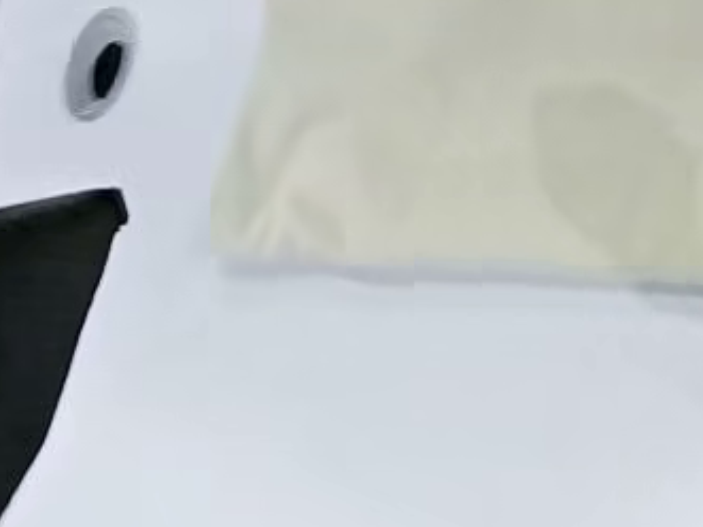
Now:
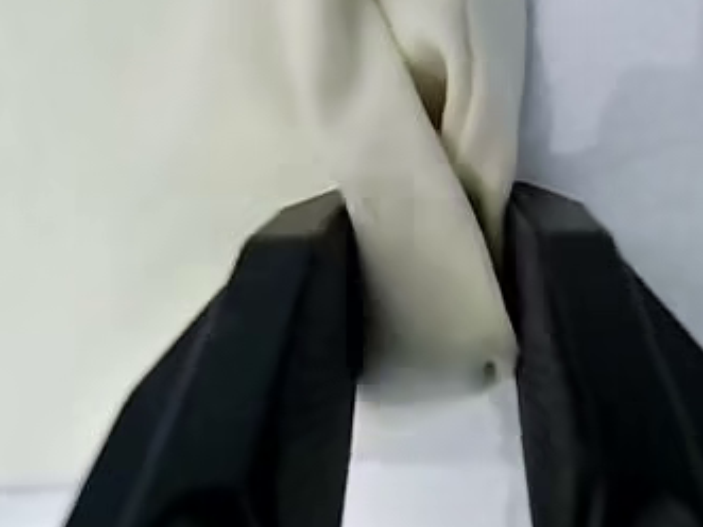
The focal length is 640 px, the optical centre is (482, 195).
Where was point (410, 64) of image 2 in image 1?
out of view
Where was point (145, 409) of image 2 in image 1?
on the gripper
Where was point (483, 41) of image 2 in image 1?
out of view
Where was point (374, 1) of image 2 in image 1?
out of view
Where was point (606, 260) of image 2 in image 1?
on the gripper
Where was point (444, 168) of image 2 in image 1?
out of view
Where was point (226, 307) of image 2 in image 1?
on the gripper
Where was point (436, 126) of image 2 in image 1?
out of view
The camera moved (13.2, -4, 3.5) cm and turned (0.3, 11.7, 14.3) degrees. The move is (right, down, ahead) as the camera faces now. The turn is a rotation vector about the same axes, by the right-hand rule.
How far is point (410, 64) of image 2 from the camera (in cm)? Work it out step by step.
Same point in image 1: out of view, so can't triangulate
Estimated depth ~ 9.3 cm
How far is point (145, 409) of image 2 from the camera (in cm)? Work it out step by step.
Same point in image 1: it moves with the camera, so can't triangulate
Estimated depth ~ 6.3 cm
